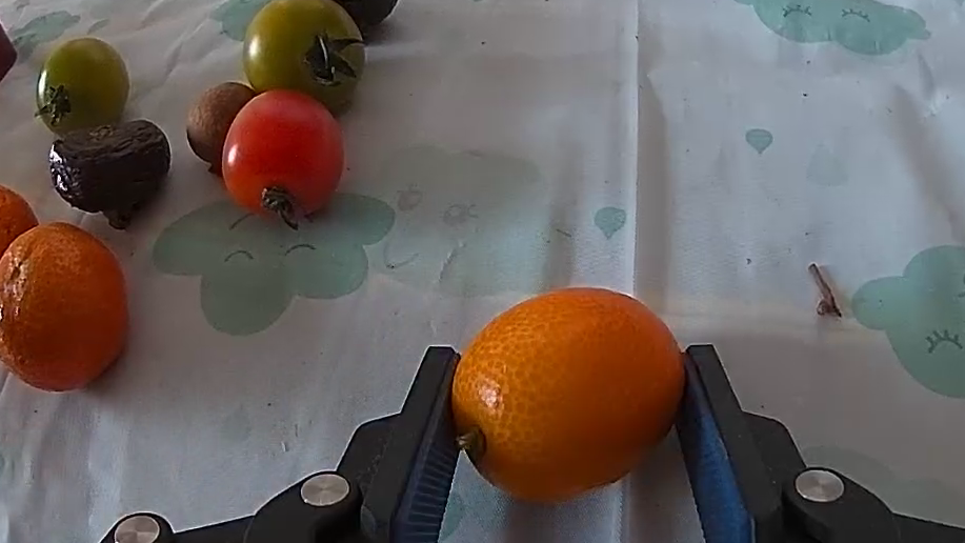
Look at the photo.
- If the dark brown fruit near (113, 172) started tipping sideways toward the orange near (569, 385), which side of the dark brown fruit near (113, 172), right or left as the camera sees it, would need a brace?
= right
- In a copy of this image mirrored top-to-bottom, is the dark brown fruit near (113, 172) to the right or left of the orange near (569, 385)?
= left
